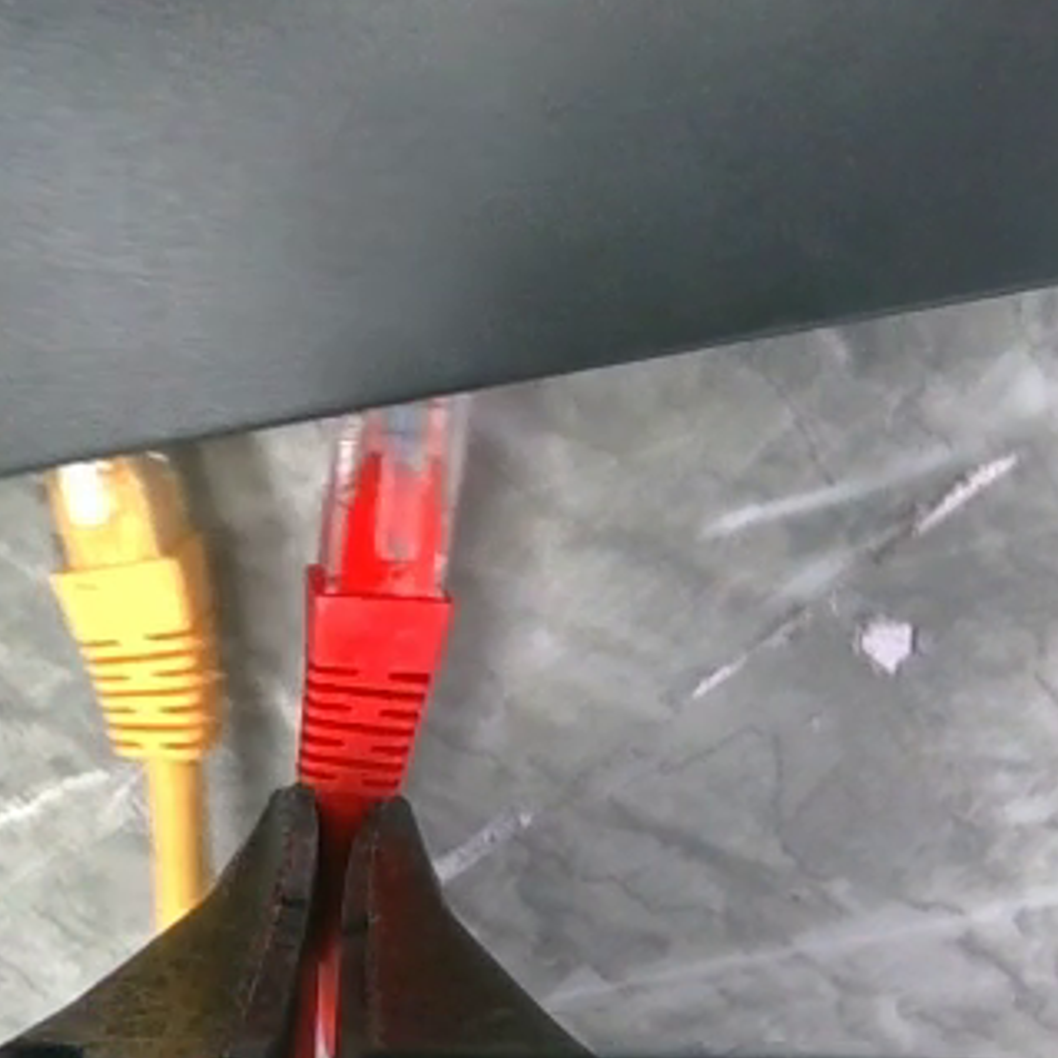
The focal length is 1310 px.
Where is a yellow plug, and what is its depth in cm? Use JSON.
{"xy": [137, 595], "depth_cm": 13.2}
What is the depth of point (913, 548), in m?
0.132
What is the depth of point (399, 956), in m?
0.096
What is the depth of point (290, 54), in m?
0.095
